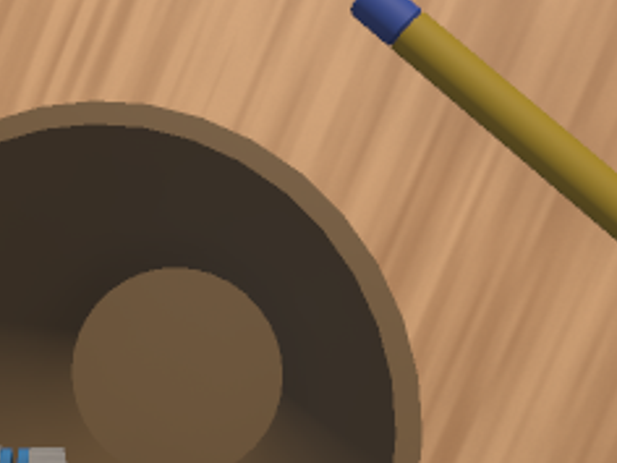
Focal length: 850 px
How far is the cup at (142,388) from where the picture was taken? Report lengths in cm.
20.0
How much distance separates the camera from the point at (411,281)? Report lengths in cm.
21.0
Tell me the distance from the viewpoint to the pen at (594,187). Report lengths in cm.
20.3
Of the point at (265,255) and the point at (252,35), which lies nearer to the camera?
point at (265,255)
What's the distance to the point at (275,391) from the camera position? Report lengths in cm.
20.2
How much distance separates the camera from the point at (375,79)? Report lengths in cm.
21.4
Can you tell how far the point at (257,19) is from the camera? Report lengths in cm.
21.5
